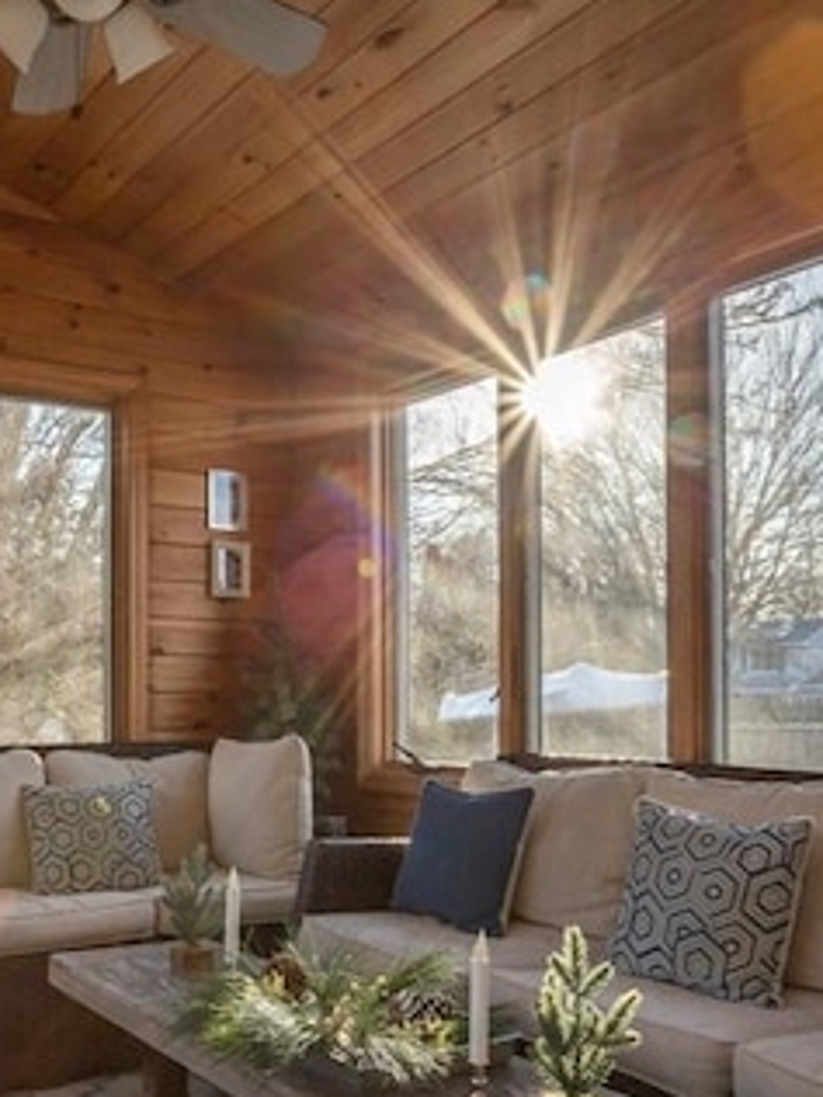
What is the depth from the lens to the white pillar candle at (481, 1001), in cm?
189.5
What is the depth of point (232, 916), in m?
2.483
